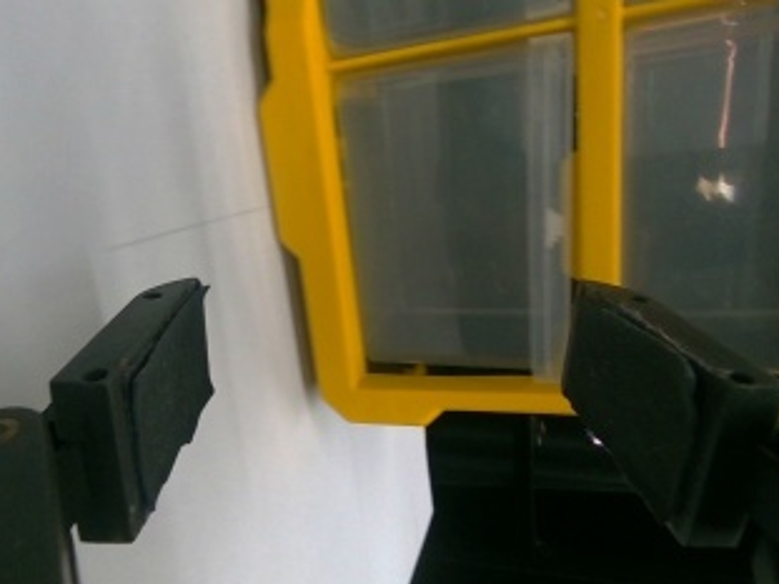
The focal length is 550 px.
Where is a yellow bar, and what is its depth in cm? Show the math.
Location: (602, 63)
Edges: (580, 141), (620, 141)
Size in the image = 620 - 580 = 40 px
Physical size ≈ 1.2 cm
Depth = focal length · physical size / size in the image = 550 · 1.2 / 40 = 16.5 cm
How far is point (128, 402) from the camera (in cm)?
6.9
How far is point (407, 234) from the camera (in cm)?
20.5
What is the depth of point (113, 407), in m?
0.066
